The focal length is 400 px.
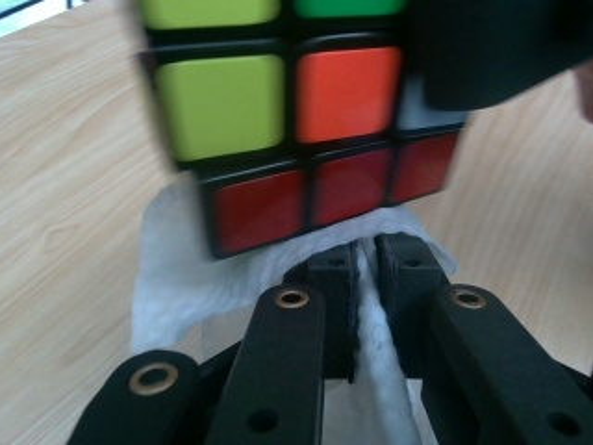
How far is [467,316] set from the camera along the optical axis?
0.077 m

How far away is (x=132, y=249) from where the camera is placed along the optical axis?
0.704ft

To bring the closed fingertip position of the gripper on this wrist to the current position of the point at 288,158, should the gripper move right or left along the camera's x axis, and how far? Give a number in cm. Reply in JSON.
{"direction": "left", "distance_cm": 1.8}

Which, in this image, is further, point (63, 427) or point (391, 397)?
point (63, 427)

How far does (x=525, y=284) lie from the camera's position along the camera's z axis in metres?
0.211

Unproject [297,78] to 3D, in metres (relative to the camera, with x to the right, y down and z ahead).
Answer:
(0.000, -0.018, 0.049)

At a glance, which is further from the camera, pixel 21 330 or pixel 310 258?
pixel 21 330

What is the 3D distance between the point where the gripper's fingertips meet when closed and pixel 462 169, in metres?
0.179

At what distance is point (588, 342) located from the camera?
19.3cm

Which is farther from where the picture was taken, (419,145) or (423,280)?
(423,280)

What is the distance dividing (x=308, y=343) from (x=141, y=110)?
253 millimetres

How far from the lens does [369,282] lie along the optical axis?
10.4 cm

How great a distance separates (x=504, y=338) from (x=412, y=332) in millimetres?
26

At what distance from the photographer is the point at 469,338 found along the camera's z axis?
0.071 meters

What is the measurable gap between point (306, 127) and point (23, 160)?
25.5cm

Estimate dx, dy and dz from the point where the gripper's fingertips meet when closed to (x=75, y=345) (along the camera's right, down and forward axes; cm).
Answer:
(-11.6, 4.9, 7.3)

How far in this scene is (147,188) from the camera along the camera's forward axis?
0.238 m

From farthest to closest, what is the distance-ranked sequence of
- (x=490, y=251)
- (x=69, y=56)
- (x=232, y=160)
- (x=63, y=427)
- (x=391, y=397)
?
1. (x=69, y=56)
2. (x=490, y=251)
3. (x=63, y=427)
4. (x=391, y=397)
5. (x=232, y=160)

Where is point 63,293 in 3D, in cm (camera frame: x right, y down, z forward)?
(-11.2, 3.4, 19.9)

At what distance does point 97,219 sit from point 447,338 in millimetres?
204

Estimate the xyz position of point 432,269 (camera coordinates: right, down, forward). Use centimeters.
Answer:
(3.1, 1.1, 9.0)

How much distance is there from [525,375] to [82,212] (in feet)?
0.748

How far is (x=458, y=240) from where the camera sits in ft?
0.742

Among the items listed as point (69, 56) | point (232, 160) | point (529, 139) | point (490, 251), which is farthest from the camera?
point (69, 56)

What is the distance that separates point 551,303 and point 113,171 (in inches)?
10.16

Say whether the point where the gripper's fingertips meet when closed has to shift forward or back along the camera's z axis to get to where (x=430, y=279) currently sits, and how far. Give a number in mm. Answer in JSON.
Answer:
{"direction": "back", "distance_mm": 21}

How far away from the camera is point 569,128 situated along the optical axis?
0.289m
